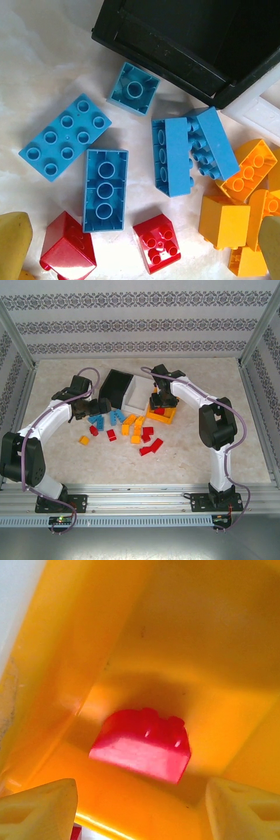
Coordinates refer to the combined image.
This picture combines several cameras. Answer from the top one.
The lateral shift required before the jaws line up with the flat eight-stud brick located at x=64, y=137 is 6 cm to the left.
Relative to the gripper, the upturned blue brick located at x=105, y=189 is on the left.
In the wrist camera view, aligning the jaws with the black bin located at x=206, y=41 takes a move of 6 cm to the right and 6 cm up.
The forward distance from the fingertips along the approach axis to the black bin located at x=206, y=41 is 17 cm.
